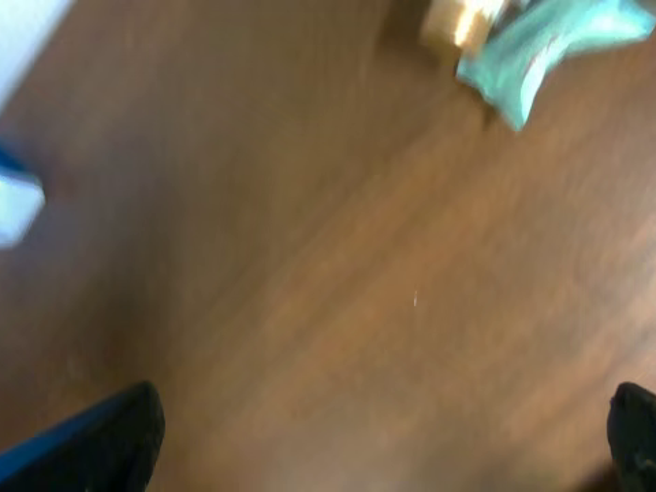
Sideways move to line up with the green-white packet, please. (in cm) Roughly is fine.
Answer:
Right by 14 centimeters.
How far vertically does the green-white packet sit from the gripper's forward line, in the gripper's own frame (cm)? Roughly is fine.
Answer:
Up by 8 centimeters.
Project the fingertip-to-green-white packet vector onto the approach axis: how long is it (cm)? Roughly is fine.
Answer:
31 centimeters.
